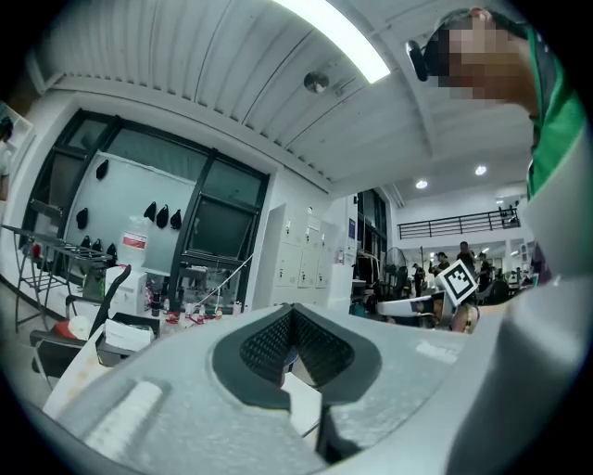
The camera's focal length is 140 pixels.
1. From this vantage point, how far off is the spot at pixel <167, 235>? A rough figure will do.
137 cm.
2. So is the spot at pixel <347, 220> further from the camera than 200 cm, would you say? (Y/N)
Y.
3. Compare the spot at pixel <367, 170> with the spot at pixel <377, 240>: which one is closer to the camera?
The spot at pixel <367, 170>.
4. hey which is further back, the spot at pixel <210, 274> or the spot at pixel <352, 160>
The spot at pixel <352, 160>.
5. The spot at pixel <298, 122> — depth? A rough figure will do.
156 cm.
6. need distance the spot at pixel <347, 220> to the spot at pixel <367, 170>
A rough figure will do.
126 cm.
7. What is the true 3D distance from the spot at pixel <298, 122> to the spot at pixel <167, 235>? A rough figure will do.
221 cm.
